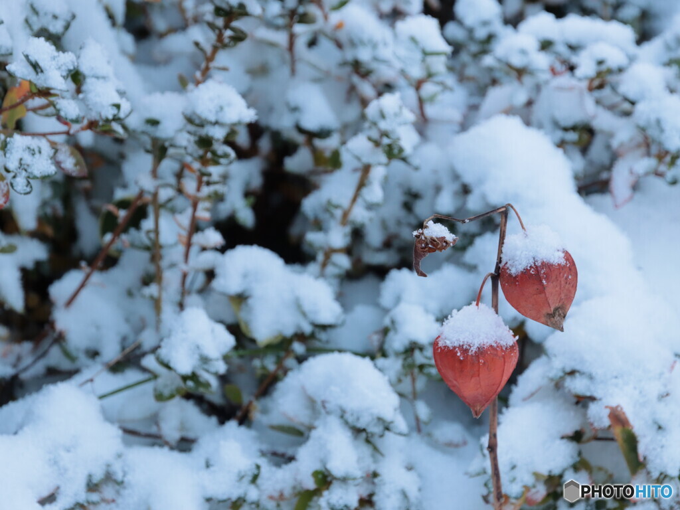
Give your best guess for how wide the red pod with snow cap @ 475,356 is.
4.2 cm
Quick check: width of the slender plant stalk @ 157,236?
That'd be about 0.4 cm.
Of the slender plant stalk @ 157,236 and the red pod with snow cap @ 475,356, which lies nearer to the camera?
That's the red pod with snow cap.
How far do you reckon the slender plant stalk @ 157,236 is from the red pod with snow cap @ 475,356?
Approximately 25.2 cm.
